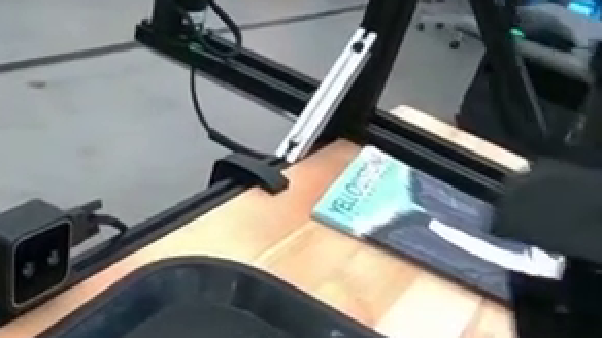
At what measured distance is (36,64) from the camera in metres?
2.702

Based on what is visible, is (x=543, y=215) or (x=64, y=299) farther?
(x=64, y=299)

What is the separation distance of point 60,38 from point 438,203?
2818mm

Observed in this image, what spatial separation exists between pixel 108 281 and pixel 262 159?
0.811 feet

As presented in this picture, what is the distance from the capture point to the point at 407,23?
665mm

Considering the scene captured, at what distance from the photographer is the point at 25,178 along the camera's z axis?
6.391ft

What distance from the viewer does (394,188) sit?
61.8 centimetres

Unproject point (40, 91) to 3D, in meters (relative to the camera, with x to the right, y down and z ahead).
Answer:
(-1.009, -0.301, 2.505)

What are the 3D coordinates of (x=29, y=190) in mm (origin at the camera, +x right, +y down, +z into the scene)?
(-809, 61, 1900)

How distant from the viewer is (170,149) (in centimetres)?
239.9

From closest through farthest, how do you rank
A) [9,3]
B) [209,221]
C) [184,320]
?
[184,320], [209,221], [9,3]

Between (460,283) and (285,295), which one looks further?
(460,283)

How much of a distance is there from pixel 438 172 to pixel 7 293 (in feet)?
1.488

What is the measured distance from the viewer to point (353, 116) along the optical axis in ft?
2.259

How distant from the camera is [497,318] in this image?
493mm

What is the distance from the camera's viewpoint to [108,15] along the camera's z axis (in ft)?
11.576

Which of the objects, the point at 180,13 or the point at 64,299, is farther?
the point at 180,13

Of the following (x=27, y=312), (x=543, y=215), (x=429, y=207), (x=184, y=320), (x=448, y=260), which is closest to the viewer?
(x=543, y=215)

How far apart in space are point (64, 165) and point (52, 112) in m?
0.392

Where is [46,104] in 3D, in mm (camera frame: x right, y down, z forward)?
(-958, -246, 2436)

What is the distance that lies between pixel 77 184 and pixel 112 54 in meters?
1.215

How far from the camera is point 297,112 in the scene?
0.735 meters

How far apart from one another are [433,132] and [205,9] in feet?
0.972
